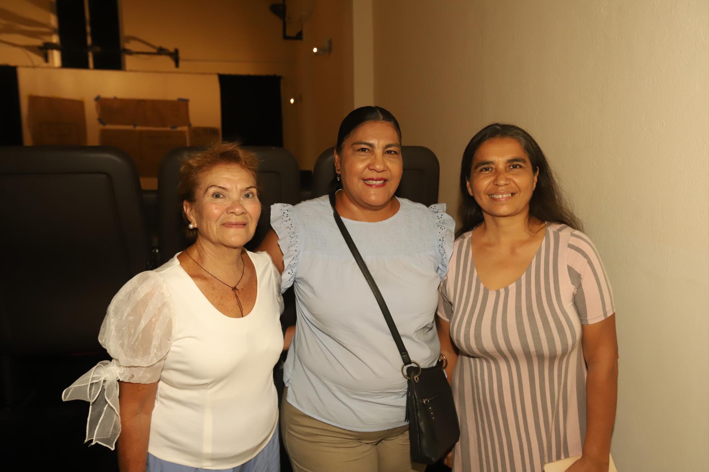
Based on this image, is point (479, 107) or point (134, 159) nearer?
point (479, 107)

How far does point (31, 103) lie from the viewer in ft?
19.6

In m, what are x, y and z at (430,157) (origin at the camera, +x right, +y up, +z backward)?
(0.31, 0.32, -2.01)

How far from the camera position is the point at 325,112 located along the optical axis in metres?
5.98

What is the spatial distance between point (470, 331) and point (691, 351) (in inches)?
21.7

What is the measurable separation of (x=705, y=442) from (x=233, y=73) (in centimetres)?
800

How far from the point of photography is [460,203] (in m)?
1.84

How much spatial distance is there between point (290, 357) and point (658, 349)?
1.09 meters

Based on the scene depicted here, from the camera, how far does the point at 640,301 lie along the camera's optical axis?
1.43 m

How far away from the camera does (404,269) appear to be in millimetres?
1542

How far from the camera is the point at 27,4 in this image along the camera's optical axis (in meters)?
7.18

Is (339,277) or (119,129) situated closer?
(339,277)

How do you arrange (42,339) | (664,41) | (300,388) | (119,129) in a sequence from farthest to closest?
1. (119,129)
2. (42,339)
3. (300,388)
4. (664,41)

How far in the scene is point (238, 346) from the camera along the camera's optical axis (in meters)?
1.34

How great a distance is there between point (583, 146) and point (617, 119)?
0.56 ft

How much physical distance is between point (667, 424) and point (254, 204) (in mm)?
1294

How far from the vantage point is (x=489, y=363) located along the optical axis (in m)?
1.50

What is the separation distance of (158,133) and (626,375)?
6883 mm

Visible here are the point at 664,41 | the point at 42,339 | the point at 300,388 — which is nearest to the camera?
the point at 664,41

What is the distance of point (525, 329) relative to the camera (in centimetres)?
141

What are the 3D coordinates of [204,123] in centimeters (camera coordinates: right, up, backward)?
(-221, 166, -736)

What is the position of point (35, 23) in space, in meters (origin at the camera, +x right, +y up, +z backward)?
(-4.64, 3.09, -7.26)
